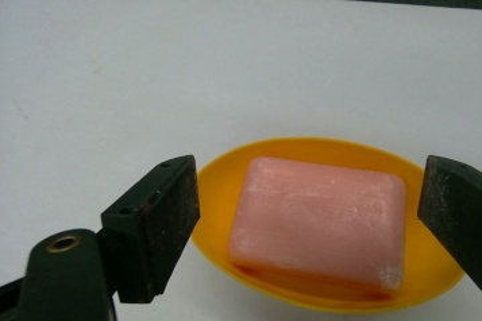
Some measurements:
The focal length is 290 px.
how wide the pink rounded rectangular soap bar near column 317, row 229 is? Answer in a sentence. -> The width across the pink rounded rectangular soap bar near column 317, row 229 works out to 1.9 inches.
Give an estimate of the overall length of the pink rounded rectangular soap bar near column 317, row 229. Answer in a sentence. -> Based on the photo, the length of the pink rounded rectangular soap bar near column 317, row 229 is estimated at 2.9 inches.
